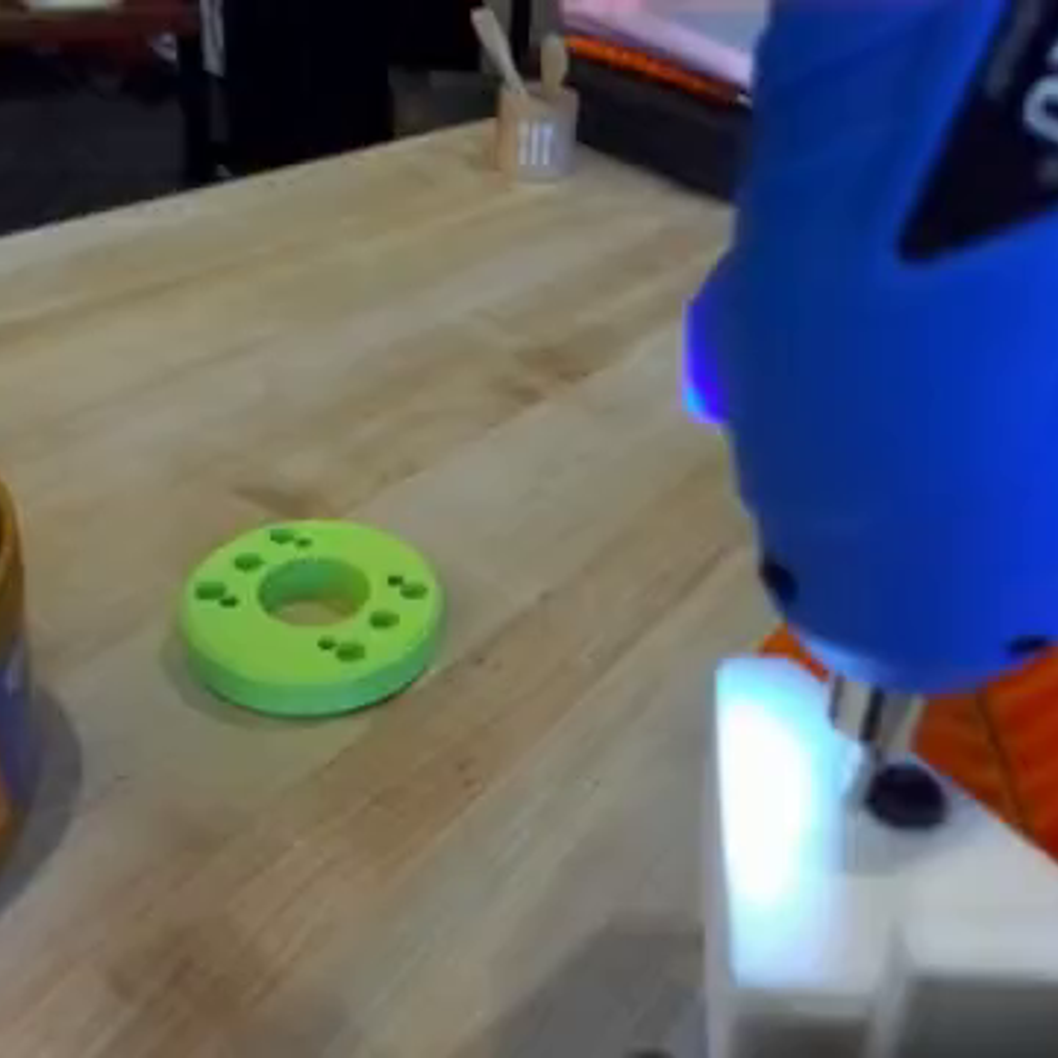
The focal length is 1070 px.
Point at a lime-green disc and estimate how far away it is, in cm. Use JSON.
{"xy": [312, 598], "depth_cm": 39.8}
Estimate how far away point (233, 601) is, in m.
0.375
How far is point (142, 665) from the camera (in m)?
0.366
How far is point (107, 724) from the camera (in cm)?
34.5
